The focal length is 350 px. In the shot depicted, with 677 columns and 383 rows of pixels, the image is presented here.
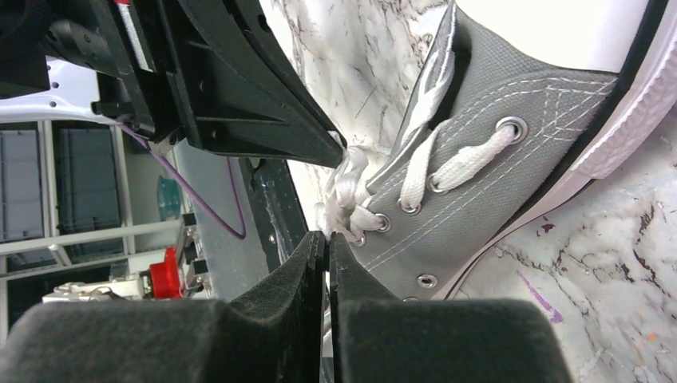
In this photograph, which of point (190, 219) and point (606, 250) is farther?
point (190, 219)

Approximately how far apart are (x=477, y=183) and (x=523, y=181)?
15 mm

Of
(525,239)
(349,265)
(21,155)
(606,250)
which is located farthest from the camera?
(21,155)

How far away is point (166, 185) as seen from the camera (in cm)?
221.9

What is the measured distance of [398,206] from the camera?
0.468 feet

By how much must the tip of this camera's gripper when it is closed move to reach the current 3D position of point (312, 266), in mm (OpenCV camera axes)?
(-3, 3, -48)

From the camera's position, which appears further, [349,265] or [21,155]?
[21,155]

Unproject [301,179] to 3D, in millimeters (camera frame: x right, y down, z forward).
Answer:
(-37, -13, 337)

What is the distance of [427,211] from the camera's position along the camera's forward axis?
0.448ft

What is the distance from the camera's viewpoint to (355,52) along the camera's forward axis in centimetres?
24.4

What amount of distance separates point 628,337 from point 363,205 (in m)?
0.11

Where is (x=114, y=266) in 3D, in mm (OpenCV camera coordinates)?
(-1385, 446, 2113)

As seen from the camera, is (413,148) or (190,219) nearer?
(413,148)

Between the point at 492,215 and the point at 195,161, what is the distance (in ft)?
2.32

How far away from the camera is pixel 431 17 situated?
186 millimetres

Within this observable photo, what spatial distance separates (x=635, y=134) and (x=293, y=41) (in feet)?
0.92

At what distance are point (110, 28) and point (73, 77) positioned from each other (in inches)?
9.64

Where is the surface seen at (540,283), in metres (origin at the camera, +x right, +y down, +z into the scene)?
(0.090, 0.040, 0.153)

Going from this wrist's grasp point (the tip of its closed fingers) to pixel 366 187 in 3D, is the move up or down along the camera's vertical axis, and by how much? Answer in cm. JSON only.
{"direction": "up", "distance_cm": 2.2}

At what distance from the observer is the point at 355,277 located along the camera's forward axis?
0.301 ft

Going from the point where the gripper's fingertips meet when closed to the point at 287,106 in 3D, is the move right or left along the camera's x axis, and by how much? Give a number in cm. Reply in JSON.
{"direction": "left", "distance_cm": 2.1}

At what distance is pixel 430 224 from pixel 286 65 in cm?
10.9

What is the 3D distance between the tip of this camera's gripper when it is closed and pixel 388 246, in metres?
0.03

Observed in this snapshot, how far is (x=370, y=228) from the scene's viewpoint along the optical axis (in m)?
0.15

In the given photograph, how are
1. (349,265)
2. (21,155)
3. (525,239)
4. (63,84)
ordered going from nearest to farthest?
(349,265)
(525,239)
(63,84)
(21,155)

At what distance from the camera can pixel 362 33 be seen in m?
0.23

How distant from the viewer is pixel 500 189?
11.9 cm
